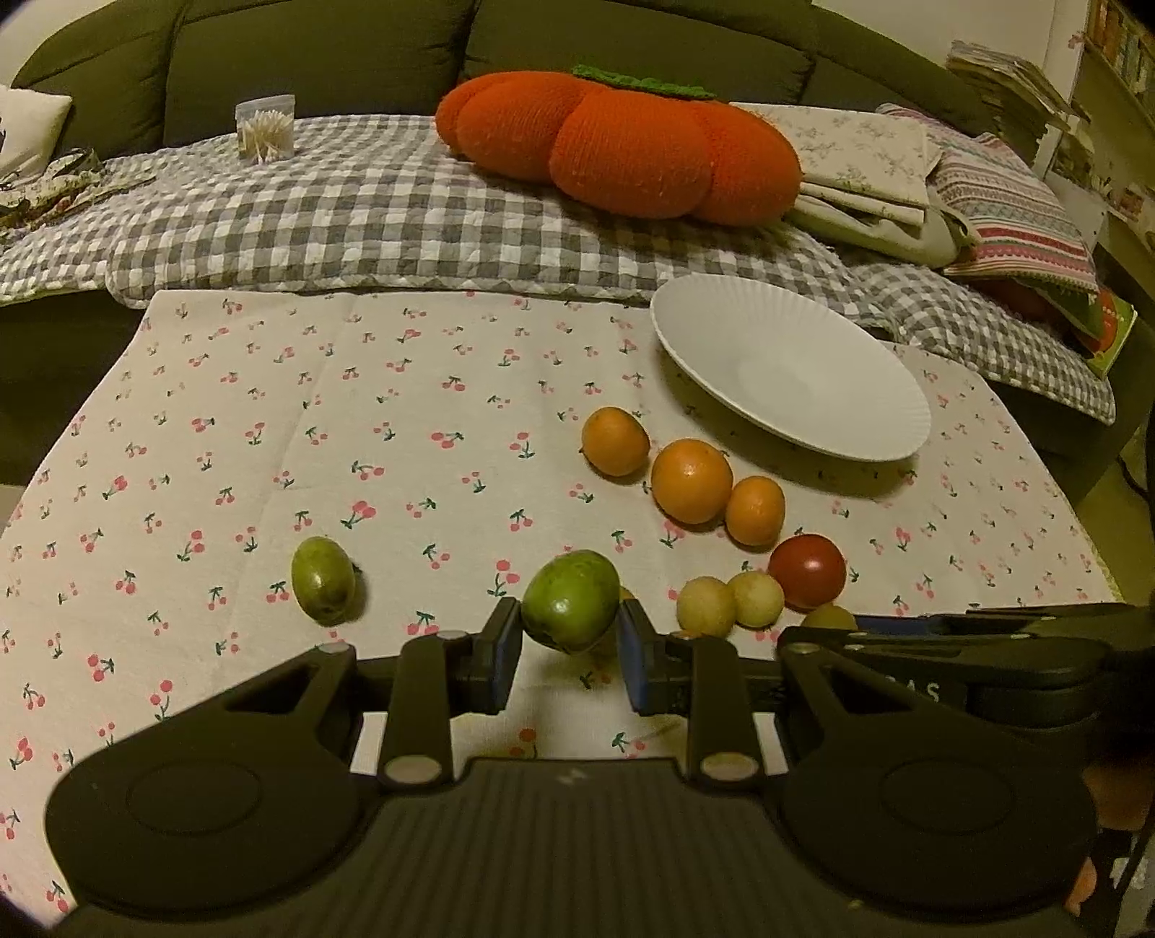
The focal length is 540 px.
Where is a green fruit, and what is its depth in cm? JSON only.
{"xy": [571, 597], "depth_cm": 14.5}
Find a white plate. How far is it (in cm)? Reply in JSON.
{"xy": [767, 350], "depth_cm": 39.1}
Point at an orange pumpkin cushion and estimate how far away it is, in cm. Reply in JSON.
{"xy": [623, 151], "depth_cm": 34.7}
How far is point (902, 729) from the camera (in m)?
0.06
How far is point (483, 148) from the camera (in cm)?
37.6
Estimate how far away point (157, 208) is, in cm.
33.7
